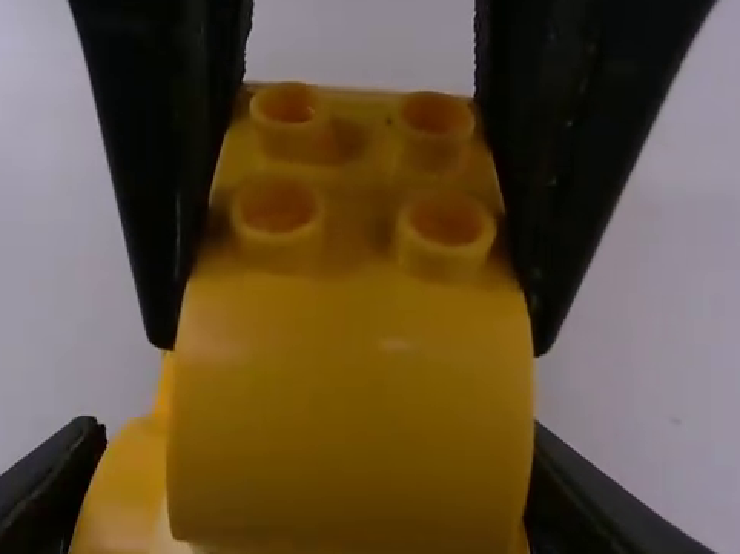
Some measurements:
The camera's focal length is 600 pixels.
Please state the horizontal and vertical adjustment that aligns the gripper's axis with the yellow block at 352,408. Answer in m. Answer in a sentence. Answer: In the plane at right angles to the fingers, the tool must move to align with the yellow block at 352,408 by 0.004m right and 0.036m up.
